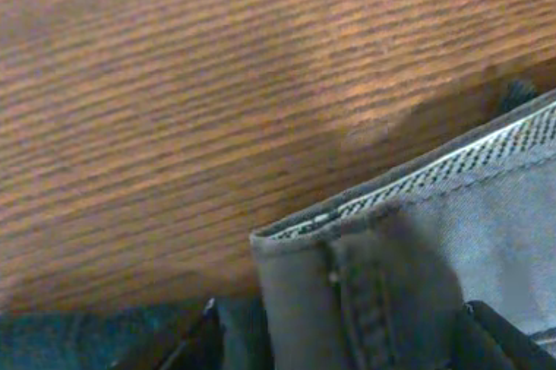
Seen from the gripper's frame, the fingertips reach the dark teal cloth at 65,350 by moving 5.7 cm left, 0.8 cm down and 0.0 cm forward.
